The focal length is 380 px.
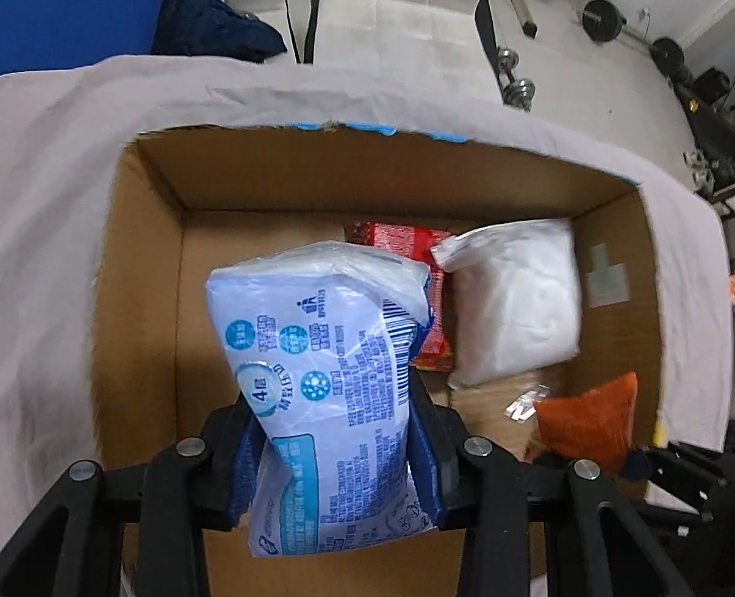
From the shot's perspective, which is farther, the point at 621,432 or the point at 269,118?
the point at 269,118

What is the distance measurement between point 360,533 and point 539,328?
0.194m

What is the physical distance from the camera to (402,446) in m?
0.095

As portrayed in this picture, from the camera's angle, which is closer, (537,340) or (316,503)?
(316,503)

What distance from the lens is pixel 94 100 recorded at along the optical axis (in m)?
0.227

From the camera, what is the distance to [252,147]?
0.181 meters

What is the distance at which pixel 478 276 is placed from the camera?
238 millimetres

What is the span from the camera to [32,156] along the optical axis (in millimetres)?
205

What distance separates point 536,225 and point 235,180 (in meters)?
0.210

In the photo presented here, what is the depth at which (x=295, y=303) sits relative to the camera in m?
0.092

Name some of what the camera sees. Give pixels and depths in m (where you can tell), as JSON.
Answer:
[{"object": "open cardboard box", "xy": [134, 291], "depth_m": 0.169}, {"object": "pale cloth", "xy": [0, 242]}, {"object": "orange bag", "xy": [588, 422], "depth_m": 0.169}]

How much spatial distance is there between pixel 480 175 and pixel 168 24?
635 mm

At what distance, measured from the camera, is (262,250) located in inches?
10.06

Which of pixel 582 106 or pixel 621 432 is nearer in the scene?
pixel 621 432

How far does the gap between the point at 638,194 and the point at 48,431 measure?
475 mm

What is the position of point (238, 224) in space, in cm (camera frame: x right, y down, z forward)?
(-9.2, -5.3, 25.4)

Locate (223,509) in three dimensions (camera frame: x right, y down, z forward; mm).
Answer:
(-27, 43, 62)

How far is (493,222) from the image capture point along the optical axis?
0.977ft
